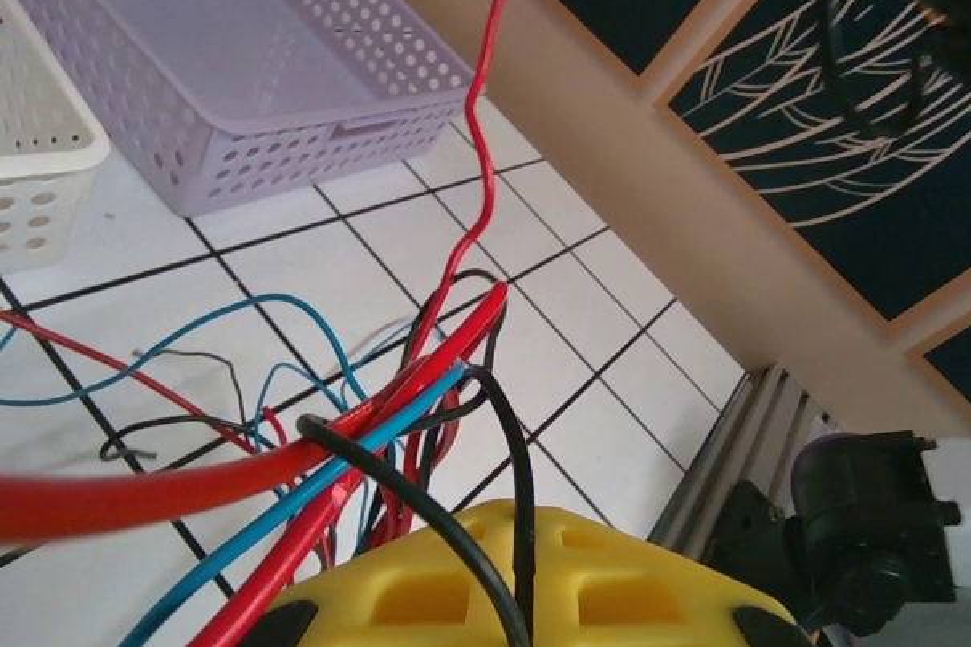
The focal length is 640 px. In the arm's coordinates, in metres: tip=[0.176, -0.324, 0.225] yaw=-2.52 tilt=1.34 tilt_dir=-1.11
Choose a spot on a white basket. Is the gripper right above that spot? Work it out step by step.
White basket: pixel (58, 158)
Spot straight below the gripper: below the picture
Error right in the picture ≈ -0.130 m
Error up in the picture ≈ 0.174 m
Picture right, in the arm's axes = (cos(yaw), sin(yaw)) = (cos(-2.52), sin(-2.52)) = (-0.813, -0.582)
Picture up, in the arm's axes = (-sin(yaw), cos(yaw)) = (0.582, -0.813)
Move = error right · picture right + error up · picture up = -0.130 · (-0.813, -0.582) + 0.174 · (0.582, -0.813) = (0.207, -0.066) m
Goal = tip + move = (0.176, -0.324) + (0.207, -0.066) = (0.383, -0.390) m
Length of the move = √(0.207² + (-0.066)²) = 0.217 m
Lined up (within 0.02 m)? 0.217 ≥ 0.02, so no
